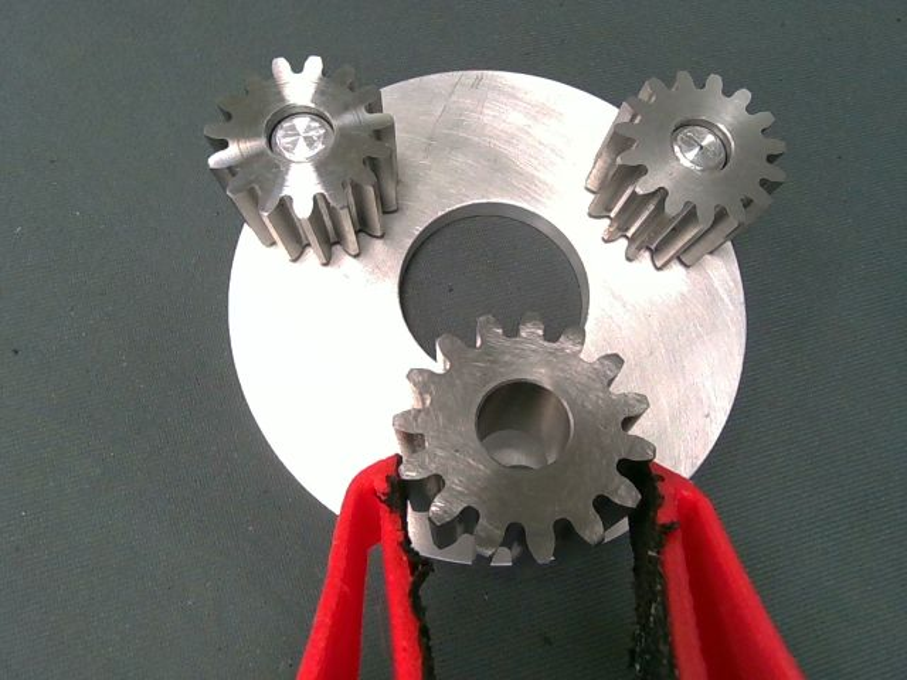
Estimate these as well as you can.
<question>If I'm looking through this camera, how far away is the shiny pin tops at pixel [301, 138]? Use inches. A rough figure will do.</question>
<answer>5 in</answer>
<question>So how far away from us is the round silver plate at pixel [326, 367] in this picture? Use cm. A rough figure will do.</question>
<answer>15 cm</answer>
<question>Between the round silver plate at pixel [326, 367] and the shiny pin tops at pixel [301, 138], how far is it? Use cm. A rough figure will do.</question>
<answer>6 cm</answer>
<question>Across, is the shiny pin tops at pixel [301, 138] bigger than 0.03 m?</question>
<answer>no</answer>
